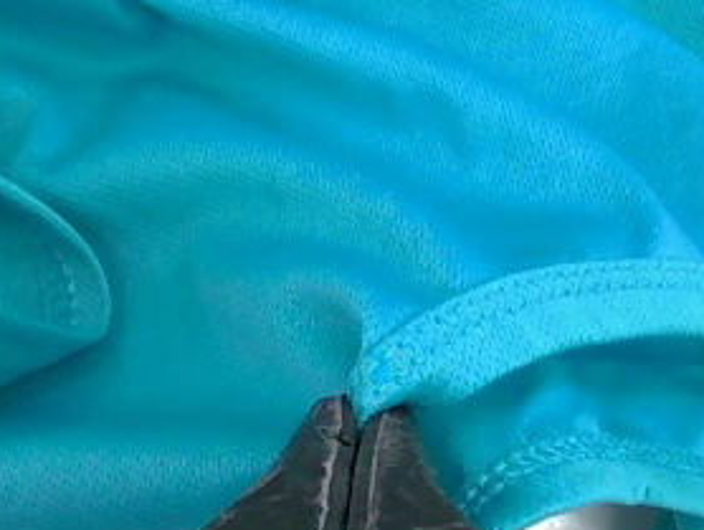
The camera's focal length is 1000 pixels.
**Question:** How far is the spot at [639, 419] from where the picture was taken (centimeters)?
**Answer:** 18.8 centimeters

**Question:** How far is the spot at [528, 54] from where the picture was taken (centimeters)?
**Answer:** 22.7 centimeters

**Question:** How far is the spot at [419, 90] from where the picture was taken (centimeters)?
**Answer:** 21.6 centimeters

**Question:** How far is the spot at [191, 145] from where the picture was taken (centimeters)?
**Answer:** 21.8 centimeters

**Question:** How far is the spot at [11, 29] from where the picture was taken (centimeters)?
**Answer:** 21.9 centimeters

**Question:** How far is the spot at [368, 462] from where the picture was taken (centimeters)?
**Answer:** 11.5 centimeters

